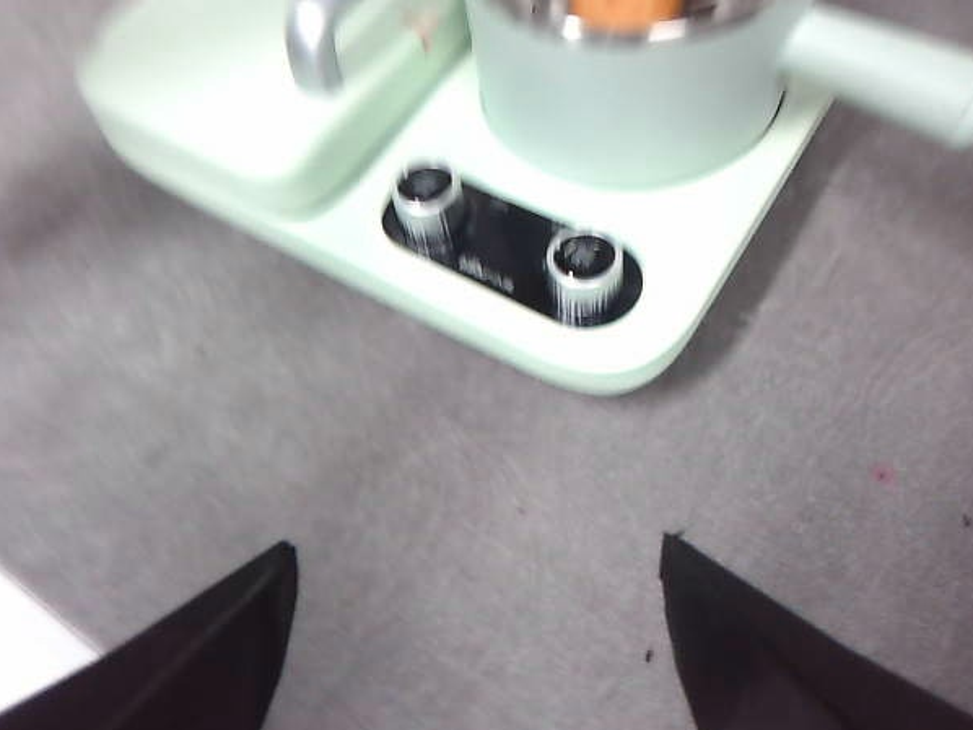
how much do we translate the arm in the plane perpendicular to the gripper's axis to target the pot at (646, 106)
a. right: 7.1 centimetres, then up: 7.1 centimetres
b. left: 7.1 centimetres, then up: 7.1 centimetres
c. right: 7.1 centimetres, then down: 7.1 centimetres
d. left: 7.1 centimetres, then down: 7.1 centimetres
a
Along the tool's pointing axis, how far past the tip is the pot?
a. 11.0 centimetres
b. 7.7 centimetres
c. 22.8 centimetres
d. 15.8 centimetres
c
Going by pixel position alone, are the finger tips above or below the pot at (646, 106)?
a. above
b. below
b
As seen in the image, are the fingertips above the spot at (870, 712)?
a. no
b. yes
b
